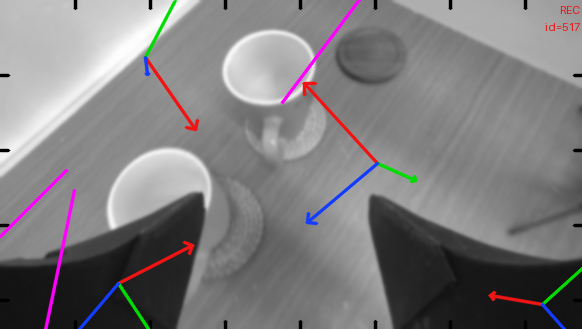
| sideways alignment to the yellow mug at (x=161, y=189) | left: 11.1 centimetres |
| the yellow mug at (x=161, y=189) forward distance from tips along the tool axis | 7.0 centimetres |
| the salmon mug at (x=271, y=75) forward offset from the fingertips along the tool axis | 19.5 centimetres |
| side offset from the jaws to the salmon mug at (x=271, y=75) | left: 1.8 centimetres |
